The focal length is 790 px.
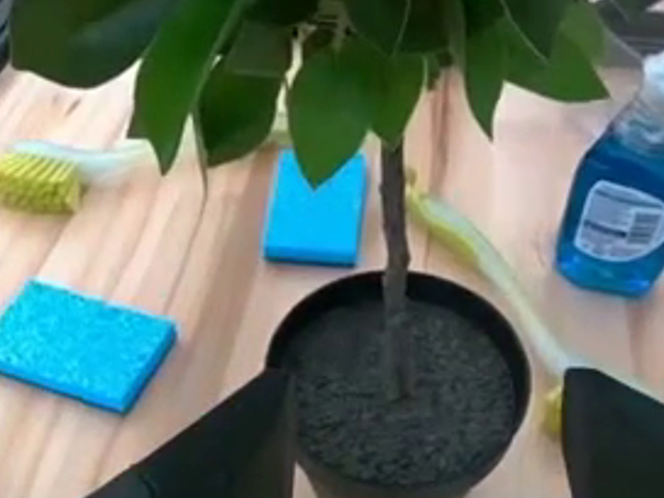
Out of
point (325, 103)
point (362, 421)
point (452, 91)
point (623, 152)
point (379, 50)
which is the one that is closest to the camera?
point (379, 50)

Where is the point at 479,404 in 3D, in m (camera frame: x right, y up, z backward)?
(0.069, -0.072, -0.361)

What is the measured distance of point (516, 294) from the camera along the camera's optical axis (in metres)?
0.498

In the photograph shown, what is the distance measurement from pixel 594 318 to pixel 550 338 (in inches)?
1.85

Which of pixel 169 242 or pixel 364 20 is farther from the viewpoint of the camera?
pixel 169 242

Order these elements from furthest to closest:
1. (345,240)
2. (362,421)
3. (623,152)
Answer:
1. (345,240)
2. (623,152)
3. (362,421)

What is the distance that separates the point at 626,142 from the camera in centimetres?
44.9

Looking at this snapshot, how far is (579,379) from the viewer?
99mm

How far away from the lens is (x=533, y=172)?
1.988ft

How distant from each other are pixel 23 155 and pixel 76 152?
0.039m

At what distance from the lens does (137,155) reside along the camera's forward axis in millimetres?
620

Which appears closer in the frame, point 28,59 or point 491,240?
point 28,59

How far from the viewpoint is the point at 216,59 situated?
0.166m

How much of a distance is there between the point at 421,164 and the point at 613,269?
0.581 ft

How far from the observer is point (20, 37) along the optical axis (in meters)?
0.168

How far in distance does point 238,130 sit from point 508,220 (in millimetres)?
390

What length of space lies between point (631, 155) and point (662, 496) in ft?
1.339

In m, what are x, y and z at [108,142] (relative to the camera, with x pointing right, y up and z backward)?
(-0.176, 0.084, -0.636)

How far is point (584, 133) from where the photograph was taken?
0.641 metres

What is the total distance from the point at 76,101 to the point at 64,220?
14.8cm

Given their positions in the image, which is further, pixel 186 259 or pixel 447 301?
pixel 186 259

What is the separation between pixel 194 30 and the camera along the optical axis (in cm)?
16.3

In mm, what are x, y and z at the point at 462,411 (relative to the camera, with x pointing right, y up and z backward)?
(60, -74, -358)
